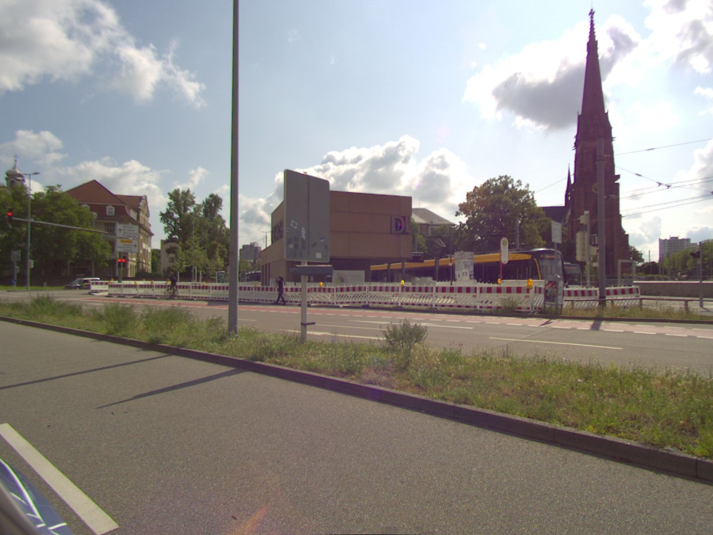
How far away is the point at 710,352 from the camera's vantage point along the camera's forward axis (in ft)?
28.0

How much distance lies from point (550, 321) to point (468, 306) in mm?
4040

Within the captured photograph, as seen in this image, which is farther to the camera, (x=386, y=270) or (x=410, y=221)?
(x=386, y=270)

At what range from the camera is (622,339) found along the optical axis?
10020 millimetres

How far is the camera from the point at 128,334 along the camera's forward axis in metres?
10.5

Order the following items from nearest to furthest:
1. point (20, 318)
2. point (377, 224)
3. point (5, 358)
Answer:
point (5, 358) < point (20, 318) < point (377, 224)

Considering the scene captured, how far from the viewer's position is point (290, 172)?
26.6ft

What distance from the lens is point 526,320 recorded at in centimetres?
1493

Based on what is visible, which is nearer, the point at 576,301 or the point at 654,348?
the point at 654,348

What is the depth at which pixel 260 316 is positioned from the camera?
18.6 m

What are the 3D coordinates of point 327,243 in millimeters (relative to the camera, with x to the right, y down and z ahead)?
(-559, -464, 8819)

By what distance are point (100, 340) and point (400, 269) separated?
119 feet

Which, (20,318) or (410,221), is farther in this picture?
(410,221)

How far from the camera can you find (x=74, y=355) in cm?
895

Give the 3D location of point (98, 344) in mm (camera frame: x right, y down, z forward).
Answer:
(-5891, 1710, 10439)

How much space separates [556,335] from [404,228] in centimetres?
2331

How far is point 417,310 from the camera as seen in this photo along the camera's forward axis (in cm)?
1964

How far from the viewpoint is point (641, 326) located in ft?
42.0

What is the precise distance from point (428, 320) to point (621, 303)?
787 centimetres

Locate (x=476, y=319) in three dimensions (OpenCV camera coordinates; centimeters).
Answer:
(417, 177, 1530)

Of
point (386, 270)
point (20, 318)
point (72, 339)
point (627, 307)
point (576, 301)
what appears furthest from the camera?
point (386, 270)

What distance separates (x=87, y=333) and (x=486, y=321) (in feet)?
38.3

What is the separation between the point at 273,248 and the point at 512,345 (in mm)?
34038
